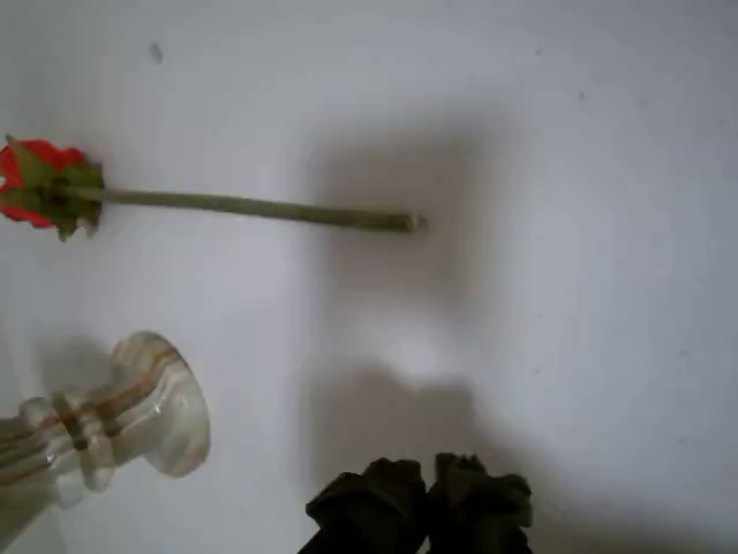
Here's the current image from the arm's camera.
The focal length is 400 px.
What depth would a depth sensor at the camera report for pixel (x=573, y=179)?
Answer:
That's 8.0 cm.
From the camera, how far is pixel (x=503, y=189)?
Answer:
8.7 cm.
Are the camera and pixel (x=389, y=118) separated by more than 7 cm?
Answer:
yes
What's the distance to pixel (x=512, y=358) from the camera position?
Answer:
The depth is 9.3 cm.
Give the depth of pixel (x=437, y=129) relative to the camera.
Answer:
Around 9.2 cm.
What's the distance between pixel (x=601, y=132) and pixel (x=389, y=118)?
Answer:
Around 4.5 cm, point to point.
